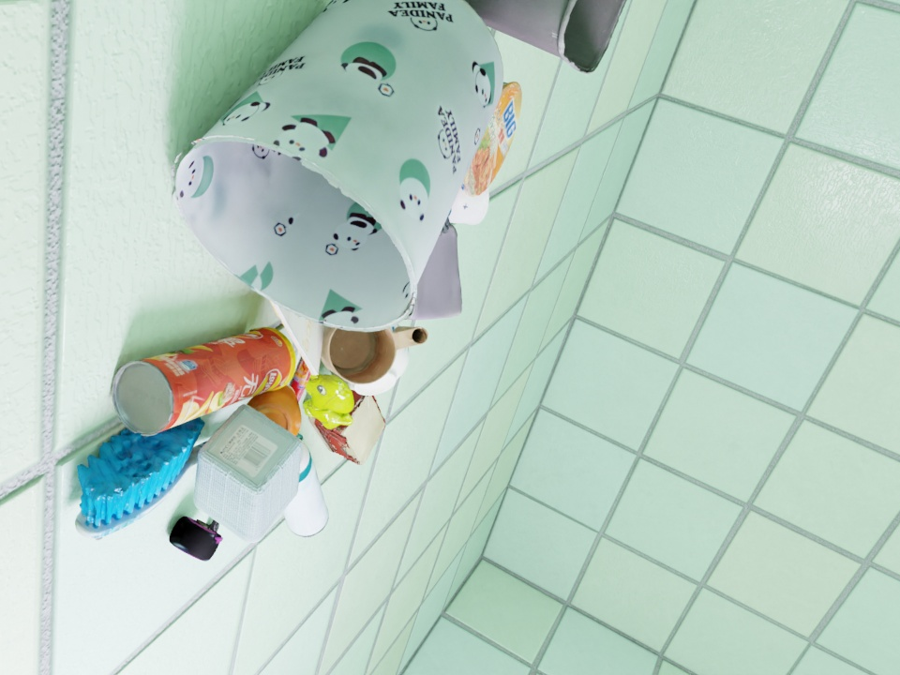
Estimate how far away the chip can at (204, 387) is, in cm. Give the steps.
Edge pixels: (113, 406), (296, 357)
Actual size across the line of sight ≈ 18.8 cm
Size in pixels = √((296 − 113)² + (406 − 357)²) = 189 px
Focal length ≈ 860 px
Distance = focal length × actual size / size in pixels = 860 × 18.8 / 189 = 85.5 cm
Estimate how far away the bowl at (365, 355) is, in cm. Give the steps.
Edge pixels: (322, 360), (407, 360)
Actual size across the line of sight ≈ 11.6 cm
Size in pixels = 407 − 322 = 85 px
Distance = focal length × actual size / size in pixels = 860 × 11.6 / 85 = 117.4 cm
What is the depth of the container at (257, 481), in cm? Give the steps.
Edge pixels: (280, 425), (216, 522)
Actual size across the line of sight ≈ 12.0 cm
Size in pixels = √((280 − 216)² + (522 − 425)²) = 116 px
Distance = focal length × actual size / size in pixels = 860 × 12.0 / 116 = 89.0 cm
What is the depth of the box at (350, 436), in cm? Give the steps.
Edge pixels: (328, 446), (383, 416)
Actual size across the line of sight ≈ 9.6 cm
Size in pixels = √((383 − 328)² + (446 − 416)²) = 63 px
Distance = focal length × actual size / size in pixels = 860 × 9.6 / 63 = 131.0 cm
